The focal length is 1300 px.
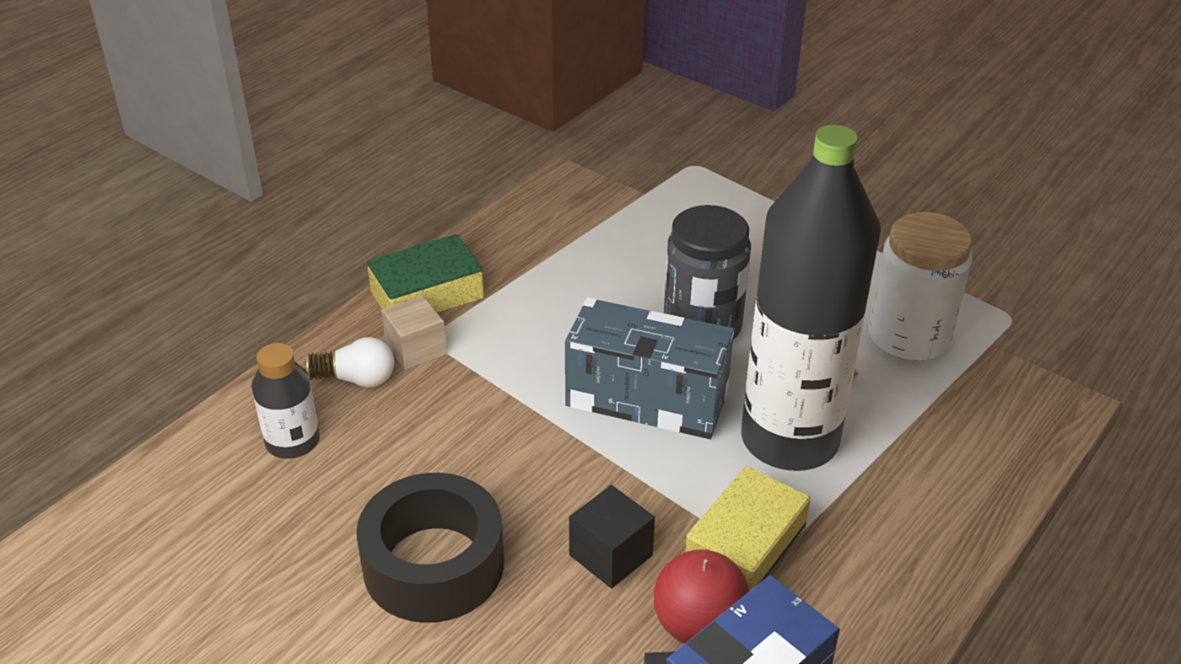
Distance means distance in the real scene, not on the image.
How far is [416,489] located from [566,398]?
18.9cm

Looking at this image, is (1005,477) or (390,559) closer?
(390,559)

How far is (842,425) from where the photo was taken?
1.114 m

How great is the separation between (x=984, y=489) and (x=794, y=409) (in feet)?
0.604

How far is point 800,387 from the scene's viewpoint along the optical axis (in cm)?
105.5

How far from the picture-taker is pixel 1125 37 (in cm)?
331.1

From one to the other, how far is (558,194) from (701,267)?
309 millimetres

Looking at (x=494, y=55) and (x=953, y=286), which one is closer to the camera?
(x=953, y=286)

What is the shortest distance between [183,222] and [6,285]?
362mm

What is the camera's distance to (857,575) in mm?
1035

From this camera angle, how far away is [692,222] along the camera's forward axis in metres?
1.190

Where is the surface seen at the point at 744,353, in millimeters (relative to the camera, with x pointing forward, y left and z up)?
(1234, -146, -20)

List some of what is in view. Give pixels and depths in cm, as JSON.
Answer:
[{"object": "bulb", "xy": [354, 363], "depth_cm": 116.6}]

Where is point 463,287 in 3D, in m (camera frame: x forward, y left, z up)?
(1.270, 0.124, 0.043)

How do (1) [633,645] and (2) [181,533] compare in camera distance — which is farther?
(2) [181,533]

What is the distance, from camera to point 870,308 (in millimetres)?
1285

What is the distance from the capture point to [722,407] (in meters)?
1.177

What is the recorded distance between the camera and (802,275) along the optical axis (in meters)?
0.983
